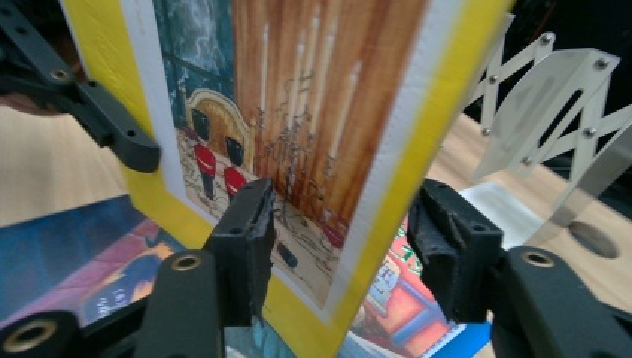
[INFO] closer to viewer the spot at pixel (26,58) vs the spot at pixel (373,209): spot at pixel (373,209)
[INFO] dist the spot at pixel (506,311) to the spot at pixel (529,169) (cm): 34.3
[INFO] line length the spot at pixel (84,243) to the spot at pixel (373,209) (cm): 16.5
